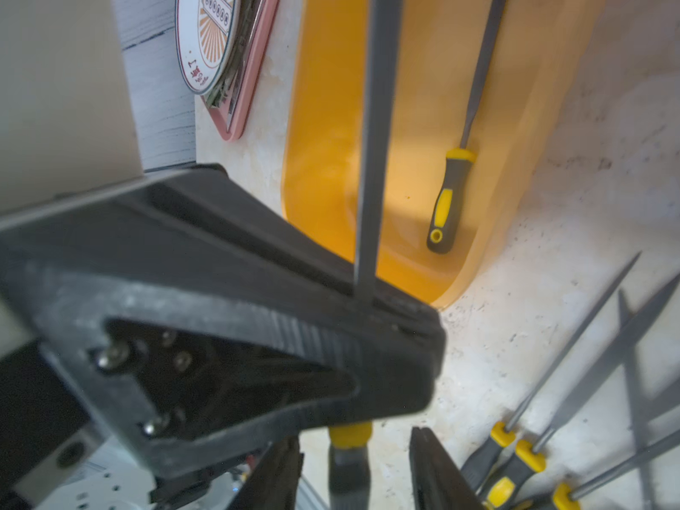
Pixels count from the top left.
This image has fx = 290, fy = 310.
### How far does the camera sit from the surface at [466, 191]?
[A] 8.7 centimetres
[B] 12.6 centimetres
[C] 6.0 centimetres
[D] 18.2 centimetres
D

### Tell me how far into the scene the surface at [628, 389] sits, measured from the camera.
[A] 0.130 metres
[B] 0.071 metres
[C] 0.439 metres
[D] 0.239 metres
A

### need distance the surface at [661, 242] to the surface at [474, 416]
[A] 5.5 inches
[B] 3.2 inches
A

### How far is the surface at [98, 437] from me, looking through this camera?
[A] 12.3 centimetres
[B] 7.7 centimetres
B

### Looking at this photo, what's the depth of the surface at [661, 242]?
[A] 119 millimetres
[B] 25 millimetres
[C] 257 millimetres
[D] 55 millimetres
A

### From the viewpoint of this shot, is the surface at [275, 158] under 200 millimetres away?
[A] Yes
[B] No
B

